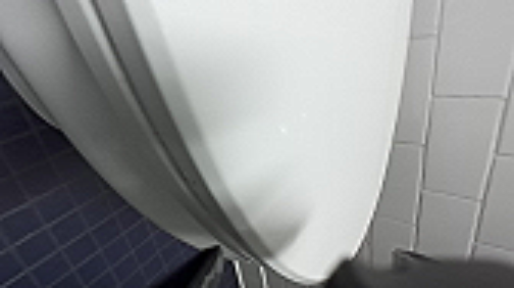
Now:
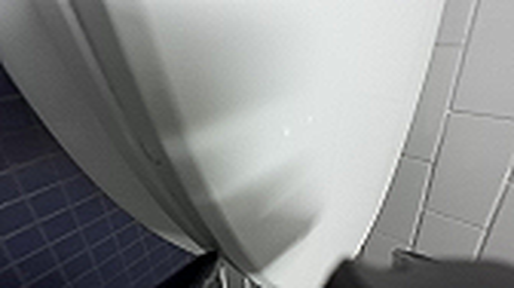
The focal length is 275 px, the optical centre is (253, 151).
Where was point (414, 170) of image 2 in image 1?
[407, 154]
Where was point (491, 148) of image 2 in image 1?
[474, 126]
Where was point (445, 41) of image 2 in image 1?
[418, 34]
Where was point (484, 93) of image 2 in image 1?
[462, 77]
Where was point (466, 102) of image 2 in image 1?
[448, 87]
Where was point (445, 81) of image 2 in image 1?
[424, 69]
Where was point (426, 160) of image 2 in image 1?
[418, 144]
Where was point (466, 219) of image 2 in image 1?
[461, 193]
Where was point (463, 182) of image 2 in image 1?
[454, 160]
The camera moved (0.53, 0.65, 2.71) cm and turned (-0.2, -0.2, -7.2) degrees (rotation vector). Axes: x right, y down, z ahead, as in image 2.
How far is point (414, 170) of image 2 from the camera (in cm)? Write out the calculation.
Same point in image 1: (407, 154)
Lens distortion: small
With the camera's turn undone = (407, 154) rotated by (0.2, 0.2, 7.2) degrees = (407, 172)
Parallax in x = 407 - 414 = -7 px, too small to triangulate
Estimated depth ≈ 41.4 cm
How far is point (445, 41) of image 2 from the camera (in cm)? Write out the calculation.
Same point in image 1: (418, 34)
Lens distortion: small
With the camera's turn undone = (418, 34) rotated by (0.2, 0.2, 7.2) degrees = (433, 54)
Parallax in y = 54 - 41 = 13 px
Pixels from centre = 54 - 151 = -97 px
Depth = (focal length * move down - pixels from centre * move ahead) / parallax = (275 * 0.65 - (-97) * 2.71) / 13 = (178.75 - (-262.87)) / 13 = 441.62 / 13 = 34.0 cm
